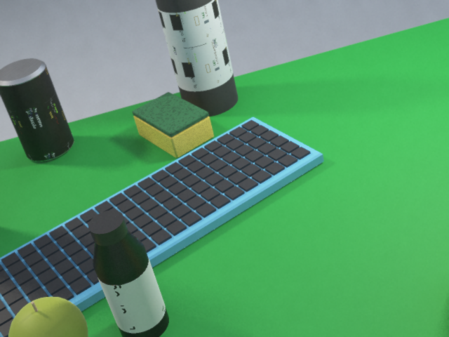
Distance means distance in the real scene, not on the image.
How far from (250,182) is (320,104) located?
0.191 metres

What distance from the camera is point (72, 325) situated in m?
0.601

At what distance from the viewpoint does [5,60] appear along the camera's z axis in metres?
2.850

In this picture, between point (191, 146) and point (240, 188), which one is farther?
point (191, 146)

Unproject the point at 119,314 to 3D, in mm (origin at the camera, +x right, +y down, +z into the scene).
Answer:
(-91, 127, 614)

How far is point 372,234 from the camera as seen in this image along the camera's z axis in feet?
2.265

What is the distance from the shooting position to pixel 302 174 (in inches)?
31.03

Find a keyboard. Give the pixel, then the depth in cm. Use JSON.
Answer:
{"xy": [157, 214], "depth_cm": 75.6}

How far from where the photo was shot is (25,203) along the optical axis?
855 mm

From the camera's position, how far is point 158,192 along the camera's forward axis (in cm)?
79.0

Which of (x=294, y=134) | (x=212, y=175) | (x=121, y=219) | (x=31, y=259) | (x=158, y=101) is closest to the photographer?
(x=121, y=219)

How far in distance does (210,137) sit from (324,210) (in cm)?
21.3

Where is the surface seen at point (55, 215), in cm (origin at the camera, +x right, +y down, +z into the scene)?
(-19.7, 5.4, 82.2)

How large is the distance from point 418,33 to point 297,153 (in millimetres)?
341

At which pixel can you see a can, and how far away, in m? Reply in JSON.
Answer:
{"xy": [35, 109], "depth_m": 0.878}

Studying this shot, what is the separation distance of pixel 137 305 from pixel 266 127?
12.99 inches

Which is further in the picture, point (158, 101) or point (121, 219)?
point (158, 101)

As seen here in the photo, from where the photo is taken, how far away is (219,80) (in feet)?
2.994

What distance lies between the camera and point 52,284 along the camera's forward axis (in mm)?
697
